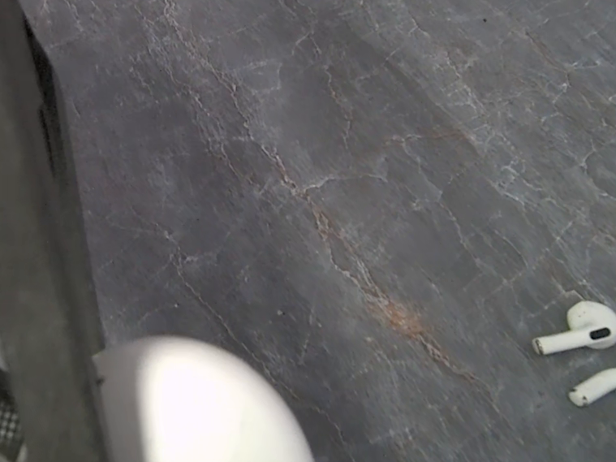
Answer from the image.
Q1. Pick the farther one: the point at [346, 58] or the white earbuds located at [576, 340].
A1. The point at [346, 58].

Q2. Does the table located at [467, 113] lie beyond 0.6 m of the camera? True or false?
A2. False.

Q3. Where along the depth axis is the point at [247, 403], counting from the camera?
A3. Approximately 0.087 m.

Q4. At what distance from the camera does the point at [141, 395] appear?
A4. Approximately 0.081 m.

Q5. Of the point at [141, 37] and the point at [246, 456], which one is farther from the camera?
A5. The point at [141, 37].

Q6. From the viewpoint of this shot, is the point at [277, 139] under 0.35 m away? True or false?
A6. True.

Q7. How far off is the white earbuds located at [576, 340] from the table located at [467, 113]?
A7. Approximately 0.112 m.

